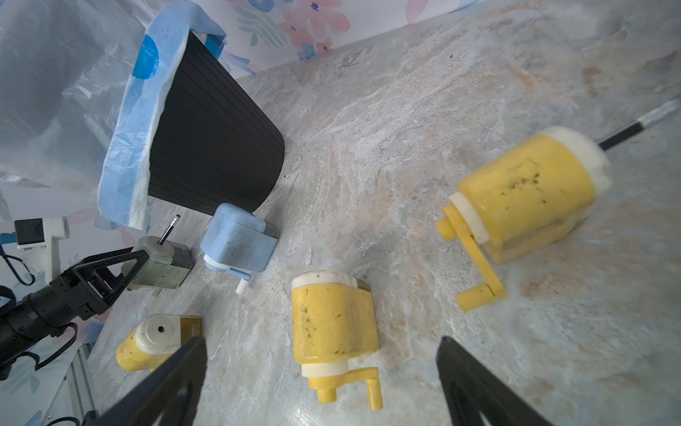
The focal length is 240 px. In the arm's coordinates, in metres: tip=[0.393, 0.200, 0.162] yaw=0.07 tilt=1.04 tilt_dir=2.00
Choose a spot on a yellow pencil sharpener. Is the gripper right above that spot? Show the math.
Yellow pencil sharpener: at (334, 320)
Where the gripper would land: (414, 347)
Offset right in the image ~ -0.037 m
Offset up in the image ~ 0.017 m
Image right, in the arm's axes = (cos(yaw), sin(yaw)) = (cos(0.07), sin(0.07)) = (0.998, 0.070)
Image up, in the arm's axes = (-sin(yaw), cos(yaw)) = (-0.070, 0.998)
Move = offset right * image right + offset up * image up = -0.037 * (0.998, 0.070) + 0.017 * (-0.070, 0.998) = (-0.038, 0.014) m
Target = tip + move = (0.393, 0.200) + (-0.038, 0.014) = (0.355, 0.214) m
Length of the move = sqrt((-0.038)**2 + 0.014**2) = 0.040 m
Lined up (within 0.02 m)? 0.040 >= 0.02, so no
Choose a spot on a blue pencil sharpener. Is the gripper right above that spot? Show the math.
Blue pencil sharpener: at (239, 240)
Where the gripper would land: (414, 347)
Offset right in the image ~ -0.174 m
Offset up in the image ~ 0.106 m
Image right, in the arm's axes = (cos(yaw), sin(yaw)) = (cos(0.07), sin(0.07)) = (0.998, 0.070)
Image up, in the arm's axes = (-sin(yaw), cos(yaw)) = (-0.070, 0.998)
Move = offset right * image right + offset up * image up = -0.174 * (0.998, 0.070) + 0.106 * (-0.070, 0.998) = (-0.181, 0.094) m
Target = tip + move = (0.393, 0.200) + (-0.181, 0.094) = (0.212, 0.294) m
Length of the move = sqrt((-0.181)**2 + 0.094**2) = 0.204 m
Lined up (within 0.02 m)? 0.204 >= 0.02, so no
